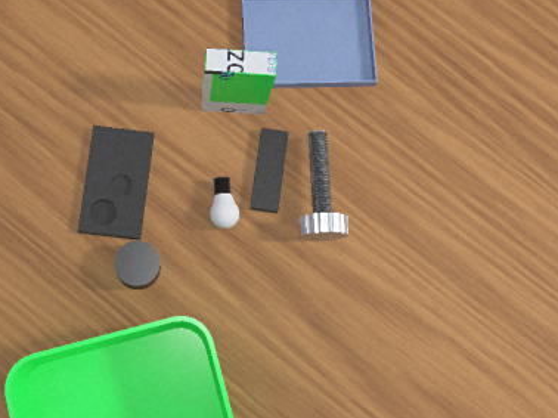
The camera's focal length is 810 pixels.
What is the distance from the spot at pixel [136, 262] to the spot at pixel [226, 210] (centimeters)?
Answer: approximately 10cm
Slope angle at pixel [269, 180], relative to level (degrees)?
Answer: approximately 0 deg
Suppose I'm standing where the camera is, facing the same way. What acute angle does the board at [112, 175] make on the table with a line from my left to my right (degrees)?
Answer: approximately 85 deg
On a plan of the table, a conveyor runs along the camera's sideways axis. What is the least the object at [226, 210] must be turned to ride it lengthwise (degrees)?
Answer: approximately 84 deg
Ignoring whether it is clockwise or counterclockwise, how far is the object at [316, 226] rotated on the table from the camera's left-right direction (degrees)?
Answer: approximately 87 deg
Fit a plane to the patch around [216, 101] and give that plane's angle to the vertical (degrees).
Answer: approximately 0 deg
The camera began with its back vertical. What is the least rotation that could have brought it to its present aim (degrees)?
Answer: approximately 75 deg
